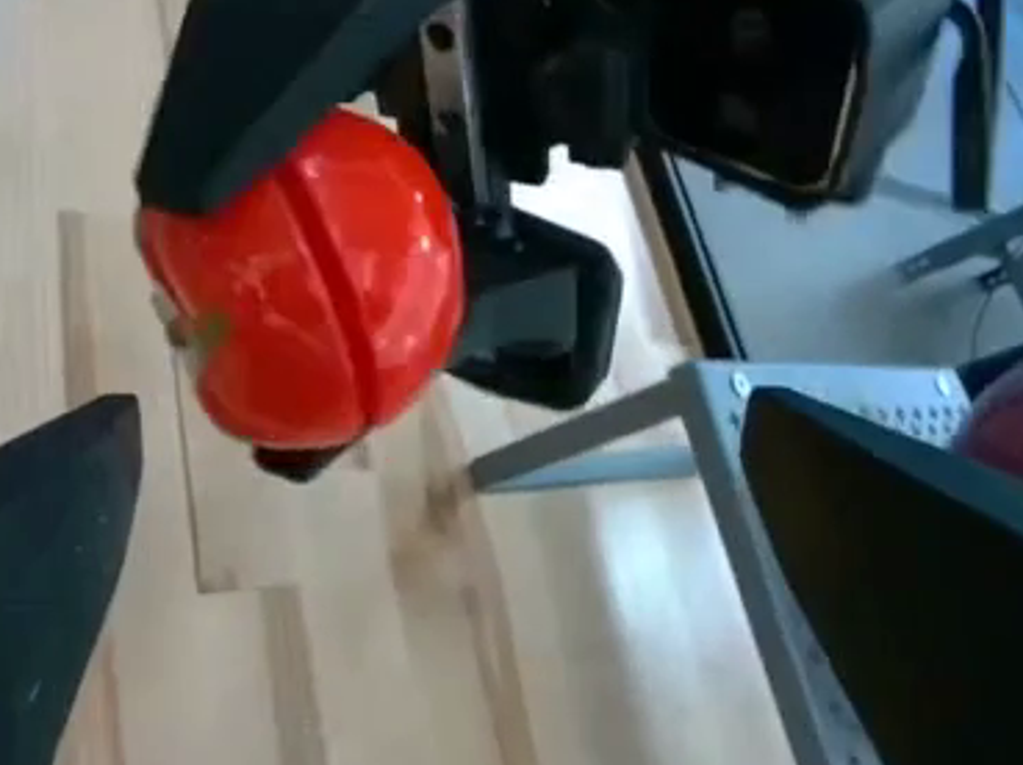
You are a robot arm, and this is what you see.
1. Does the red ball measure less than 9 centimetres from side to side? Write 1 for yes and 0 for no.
1
